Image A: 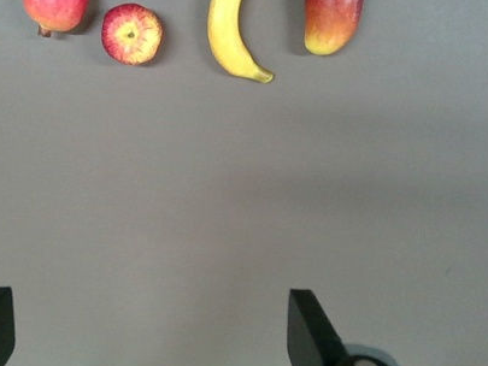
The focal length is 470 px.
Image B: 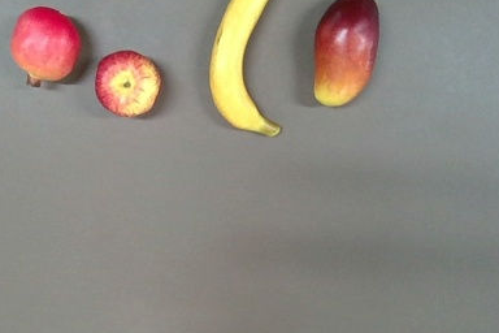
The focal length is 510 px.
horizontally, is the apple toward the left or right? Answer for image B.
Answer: left
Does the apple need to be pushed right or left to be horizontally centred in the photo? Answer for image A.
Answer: right
